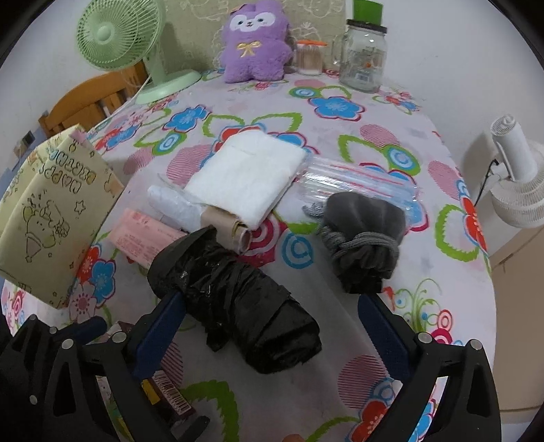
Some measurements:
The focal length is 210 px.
> What distance separates the pink packet seen at x=142, y=237 from the camera, in metres? Digits only.
0.151
> Could you estimate how far point x=279, y=153 is from the camera, in metres? Digits only.
0.175
> What's the length of the vector from the pink packet seen at x=142, y=237 to the white bag roll seen at x=169, y=202, in metres? Digits only.
0.038
> The white bag roll seen at x=169, y=202 — depth, in metres? Digits only.
0.151
> For my depth test, please say which of point x=186, y=227 and point x=171, y=397 is the farther object.
point x=186, y=227
> From the camera's point of view, which is nearer: point x=135, y=309 or point x=407, y=356?
point x=407, y=356
> How far back from the lens is the grey drawstring pouch seen at x=366, y=237, in metres? Digits only.
0.106
> what depth is point x=388, y=191 at
[metres] Digits only.
0.142
